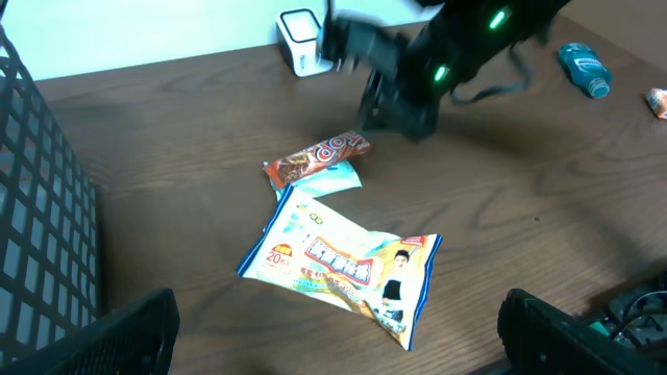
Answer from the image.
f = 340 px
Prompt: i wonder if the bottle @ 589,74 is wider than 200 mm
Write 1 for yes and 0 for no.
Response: 0

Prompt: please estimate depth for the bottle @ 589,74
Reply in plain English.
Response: In camera coordinates, the bottle @ 589,74 has a depth of 706 mm.

